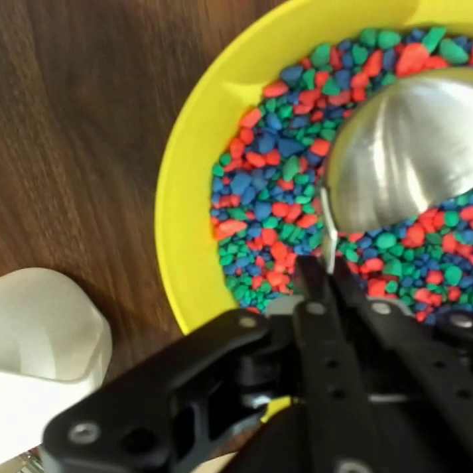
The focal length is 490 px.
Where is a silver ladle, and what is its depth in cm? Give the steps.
Pixel: (431, 142)
Edges: (395, 82), (452, 197)
Span in the image = √((452 - 395)² + (197 - 82)²) = 128 px
True span ≈ 3.5 cm
Depth = focal length × true span / span in the image = 490 × 3.5 / 128 = 13.4 cm
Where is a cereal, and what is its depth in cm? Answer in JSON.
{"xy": [469, 245], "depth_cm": 18.9}
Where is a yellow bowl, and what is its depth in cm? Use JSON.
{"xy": [187, 219], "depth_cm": 20.3}
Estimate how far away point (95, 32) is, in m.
0.257
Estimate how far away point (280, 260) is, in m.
0.215
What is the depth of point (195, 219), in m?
0.208
